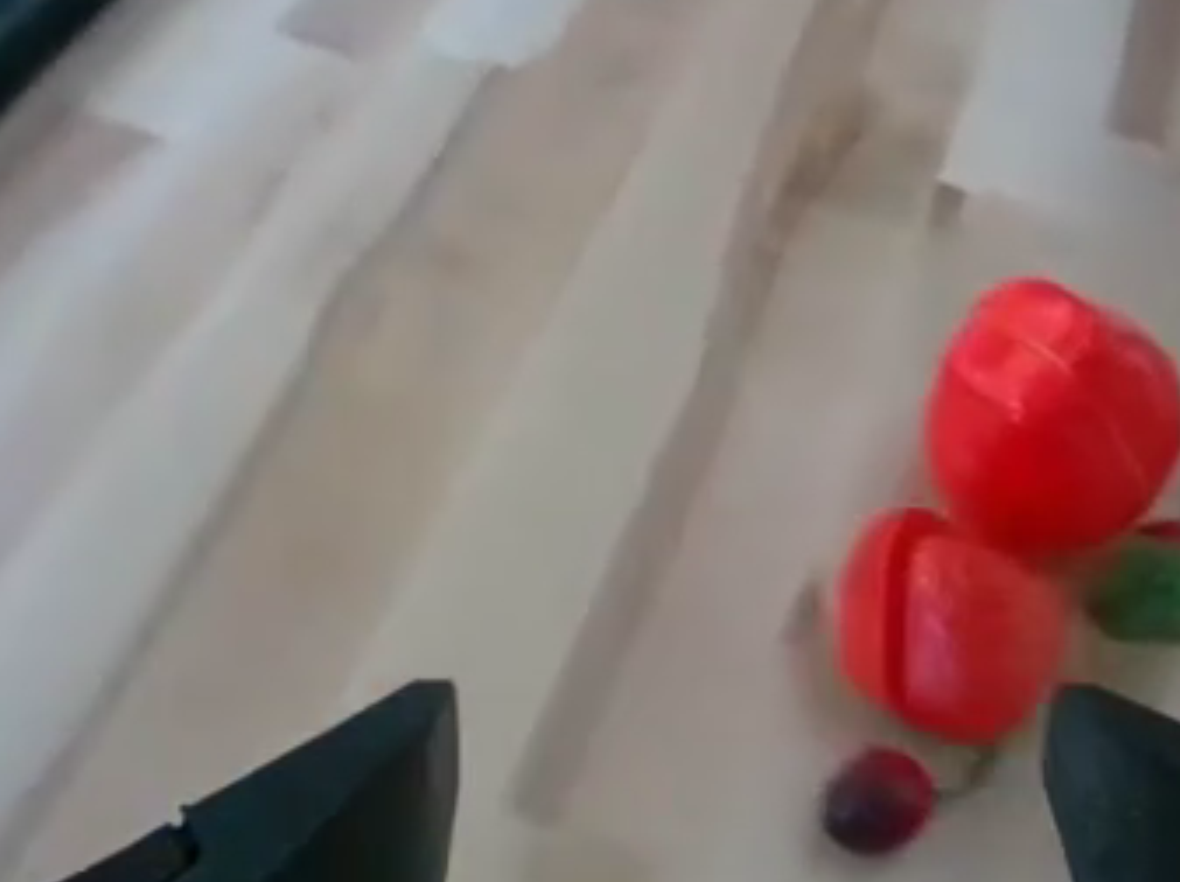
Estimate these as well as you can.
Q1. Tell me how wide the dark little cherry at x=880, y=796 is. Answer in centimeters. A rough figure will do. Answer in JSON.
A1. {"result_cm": 2}

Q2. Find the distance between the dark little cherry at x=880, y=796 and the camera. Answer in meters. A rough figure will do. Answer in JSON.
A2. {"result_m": 0.23}

